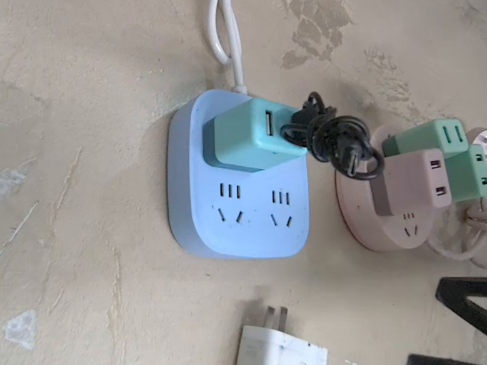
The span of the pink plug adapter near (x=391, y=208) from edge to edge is 0.084 m.
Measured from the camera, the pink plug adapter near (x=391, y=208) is 0.352 m away.
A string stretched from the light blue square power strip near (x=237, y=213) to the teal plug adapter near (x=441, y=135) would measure 0.195 m.
